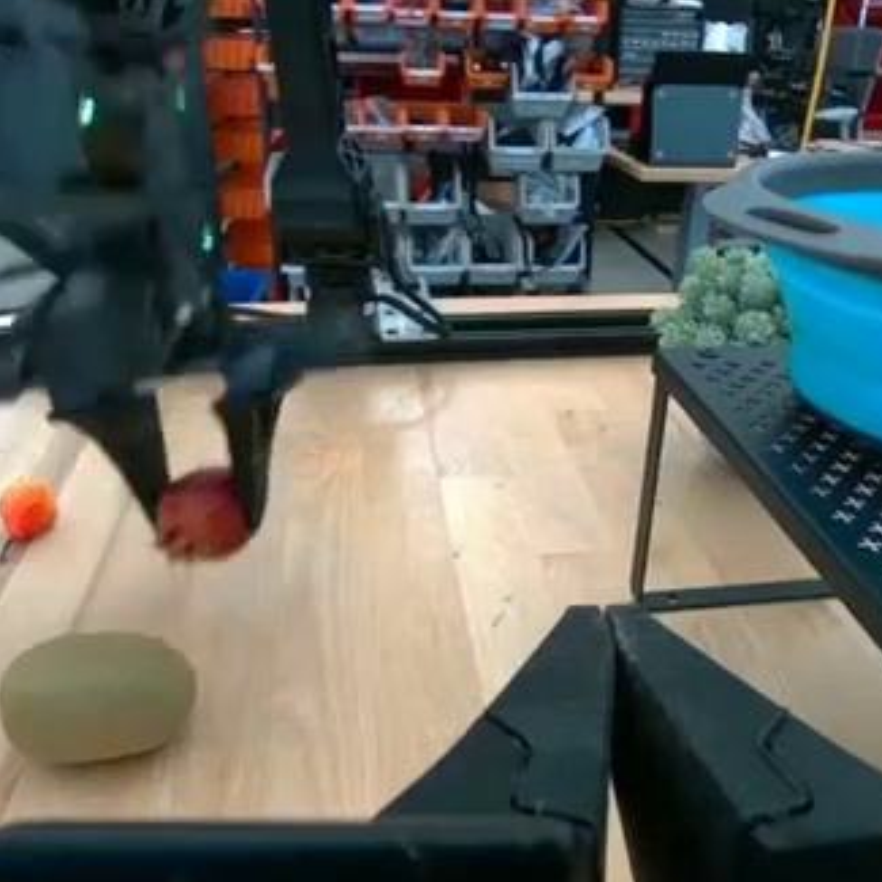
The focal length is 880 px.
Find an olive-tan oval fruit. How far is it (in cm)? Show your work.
Location: (96, 690)
Edges: (90, 632), (104, 759)
Span in the image = sqrt((104 - 90)^2 + (759 - 632)^2) = 128 px
Actual span ≈ 5.0 cm
Distance = focal length * actual span / span in the image = 880 * 5.0 / 128 = 34.4 cm
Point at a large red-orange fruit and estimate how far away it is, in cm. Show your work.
Location: (199, 525)
Edges: (203, 470), (203, 557)
Span in the image = 557 - 470 = 87 px
Actual span ≈ 4.2 cm
Distance = focal length * actual span / span in the image = 880 * 4.2 / 87 = 42.5 cm
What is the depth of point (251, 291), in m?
2.471
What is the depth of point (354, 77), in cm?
223.4
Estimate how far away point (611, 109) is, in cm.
240.1
